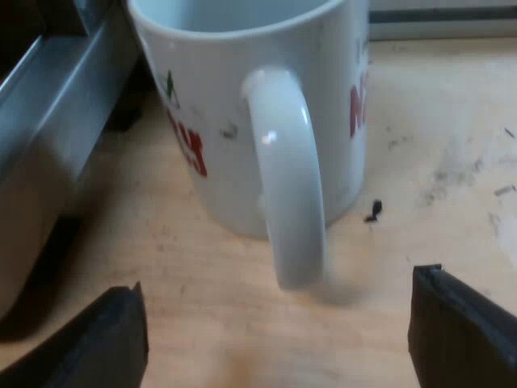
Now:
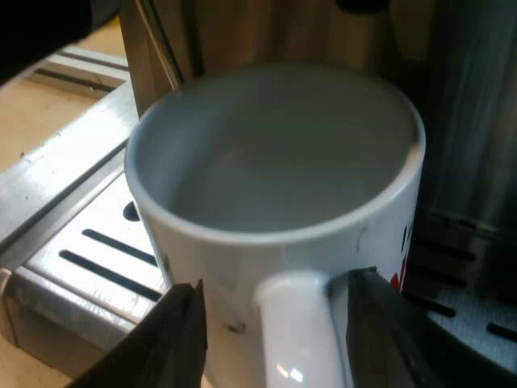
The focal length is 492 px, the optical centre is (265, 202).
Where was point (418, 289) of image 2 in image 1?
out of view
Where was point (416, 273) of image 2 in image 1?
out of view
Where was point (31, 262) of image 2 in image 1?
out of view
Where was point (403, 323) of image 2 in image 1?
on the gripper
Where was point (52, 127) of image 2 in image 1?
out of view
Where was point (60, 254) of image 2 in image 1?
out of view
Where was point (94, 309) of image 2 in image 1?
out of view
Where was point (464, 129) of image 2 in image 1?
out of view
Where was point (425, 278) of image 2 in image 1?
out of view
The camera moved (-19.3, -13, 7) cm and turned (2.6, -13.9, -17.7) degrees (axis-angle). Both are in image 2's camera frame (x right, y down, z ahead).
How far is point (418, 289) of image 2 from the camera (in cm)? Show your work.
Same point in image 1: out of view, so can't triangulate
Depth ≈ 20.9 cm
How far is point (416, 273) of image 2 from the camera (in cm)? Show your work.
Same point in image 1: out of view, so can't triangulate
Depth ≈ 21.5 cm
